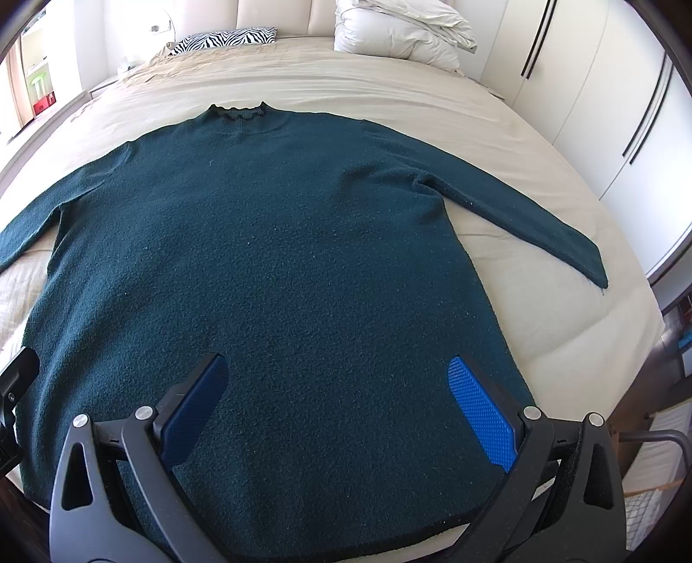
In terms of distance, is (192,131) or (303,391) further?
(192,131)

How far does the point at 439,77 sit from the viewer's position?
70.5cm

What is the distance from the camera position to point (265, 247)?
8.14 inches

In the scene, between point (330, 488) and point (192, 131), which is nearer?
point (330, 488)

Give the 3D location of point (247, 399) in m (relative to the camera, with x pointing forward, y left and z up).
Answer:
(0.145, 0.058, -0.074)

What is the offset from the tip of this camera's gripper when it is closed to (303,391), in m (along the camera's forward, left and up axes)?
(0.025, 0.025, -0.033)

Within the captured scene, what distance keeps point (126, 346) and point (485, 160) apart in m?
0.510

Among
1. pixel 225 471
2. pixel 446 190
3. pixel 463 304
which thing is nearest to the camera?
pixel 225 471

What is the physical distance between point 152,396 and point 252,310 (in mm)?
95

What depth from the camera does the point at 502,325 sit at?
20.6 cm

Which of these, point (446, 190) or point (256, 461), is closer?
point (256, 461)

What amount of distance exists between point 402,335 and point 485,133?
1.636 feet

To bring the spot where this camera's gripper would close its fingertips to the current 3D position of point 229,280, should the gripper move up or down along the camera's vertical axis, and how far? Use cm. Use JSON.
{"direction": "up", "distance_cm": 3.5}

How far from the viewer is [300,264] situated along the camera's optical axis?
0.670 ft

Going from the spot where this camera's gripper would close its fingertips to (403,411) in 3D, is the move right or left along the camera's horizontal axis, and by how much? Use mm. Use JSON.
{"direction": "right", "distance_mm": 39}

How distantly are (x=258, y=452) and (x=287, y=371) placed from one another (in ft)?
0.183

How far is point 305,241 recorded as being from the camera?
0.216 meters

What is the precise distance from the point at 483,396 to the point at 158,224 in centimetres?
26.6

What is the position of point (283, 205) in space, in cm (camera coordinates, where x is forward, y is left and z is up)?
(23.3, 5.3, 6.6)

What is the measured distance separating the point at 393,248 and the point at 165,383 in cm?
20.6

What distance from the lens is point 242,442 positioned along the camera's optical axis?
0.130 m

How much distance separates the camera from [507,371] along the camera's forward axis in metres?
0.174

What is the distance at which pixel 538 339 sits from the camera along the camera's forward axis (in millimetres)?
200

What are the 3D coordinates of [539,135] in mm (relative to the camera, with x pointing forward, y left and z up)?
(595, -645, 465)

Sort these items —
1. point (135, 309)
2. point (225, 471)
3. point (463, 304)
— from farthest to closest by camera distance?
point (463, 304)
point (135, 309)
point (225, 471)

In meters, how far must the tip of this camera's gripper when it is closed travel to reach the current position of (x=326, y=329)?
0.052

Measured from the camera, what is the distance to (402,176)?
27.7cm
